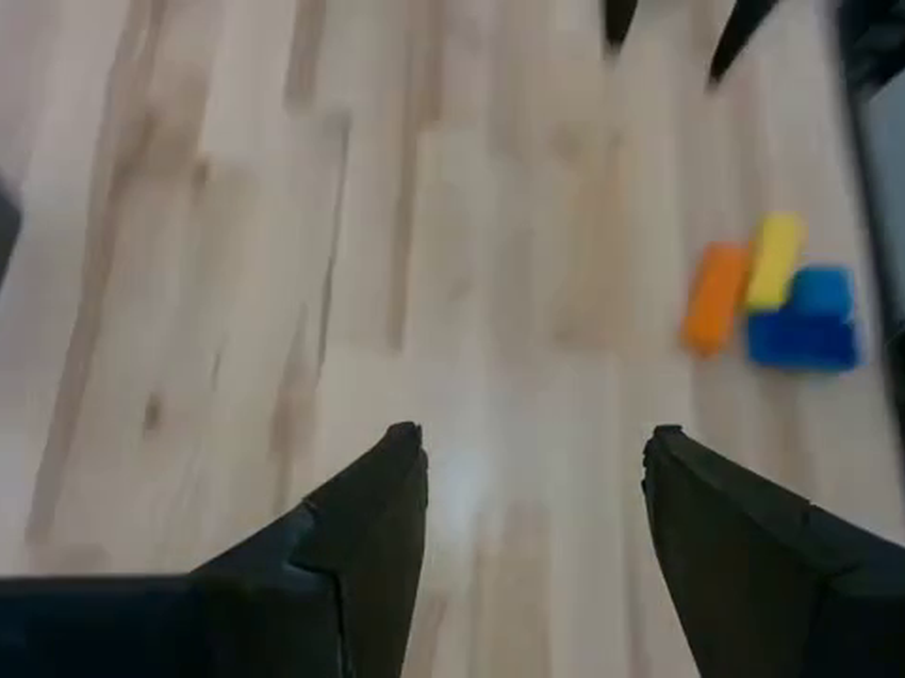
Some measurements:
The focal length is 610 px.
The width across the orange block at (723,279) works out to 1.2 inches.
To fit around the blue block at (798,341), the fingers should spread 1.3 inches.
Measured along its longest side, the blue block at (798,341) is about 2.6 inches.
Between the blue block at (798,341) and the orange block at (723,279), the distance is 2.3 inches.
